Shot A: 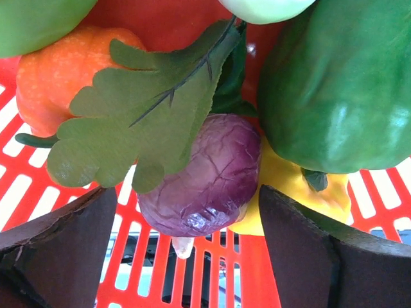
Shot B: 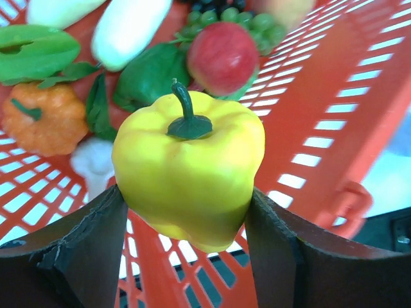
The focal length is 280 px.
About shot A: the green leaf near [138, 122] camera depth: 109 mm
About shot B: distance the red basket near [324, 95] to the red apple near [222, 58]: 106 mm
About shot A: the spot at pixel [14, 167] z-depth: 149 mm
